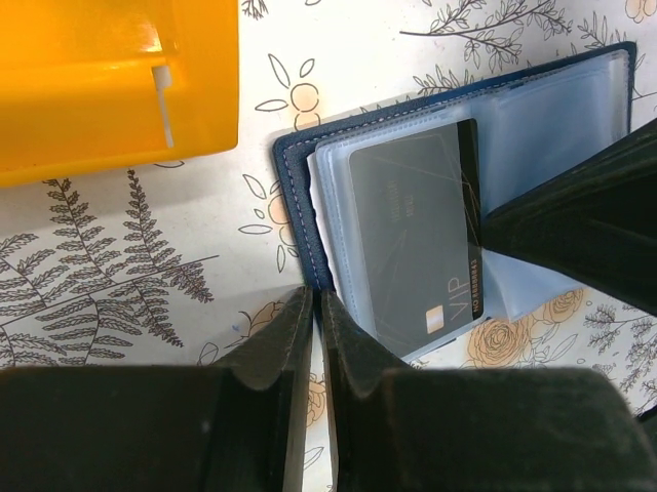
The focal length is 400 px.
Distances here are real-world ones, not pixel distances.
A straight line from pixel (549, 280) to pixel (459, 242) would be 2.2 in long.
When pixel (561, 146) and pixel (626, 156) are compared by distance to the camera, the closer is pixel (626, 156).
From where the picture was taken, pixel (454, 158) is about 5.7 in away.
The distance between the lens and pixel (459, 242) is 6.2 in.
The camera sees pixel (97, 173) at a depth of 4.5 in.
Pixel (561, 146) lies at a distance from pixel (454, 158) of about 2.0 in.
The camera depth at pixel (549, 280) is 7.0 in.
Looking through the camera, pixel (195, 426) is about 1.4 in away.
